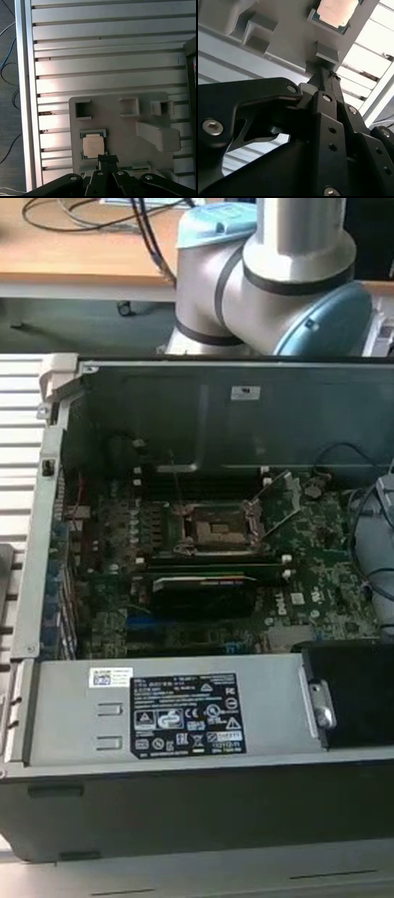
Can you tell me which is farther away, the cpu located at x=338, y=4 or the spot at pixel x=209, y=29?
Looking at the cpu located at x=338, y=4 and the spot at pixel x=209, y=29, the one further back is the spot at pixel x=209, y=29.
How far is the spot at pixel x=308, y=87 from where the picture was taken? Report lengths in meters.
From where the picture was taken, the spot at pixel x=308, y=87 is about 0.135 m away.
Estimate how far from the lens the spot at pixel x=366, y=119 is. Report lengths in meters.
The distance from the camera to the spot at pixel x=366, y=119 is 0.403 m.
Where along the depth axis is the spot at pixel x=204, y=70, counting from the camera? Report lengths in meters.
The spot at pixel x=204, y=70 has a depth from the camera of 0.380 m.
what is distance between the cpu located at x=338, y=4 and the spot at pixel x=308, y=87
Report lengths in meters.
The direct distance between the cpu located at x=338, y=4 and the spot at pixel x=308, y=87 works out to 0.195 m.
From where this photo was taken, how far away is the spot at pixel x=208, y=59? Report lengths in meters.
Along the camera's viewing axis, the spot at pixel x=208, y=59 is 0.369 m out.
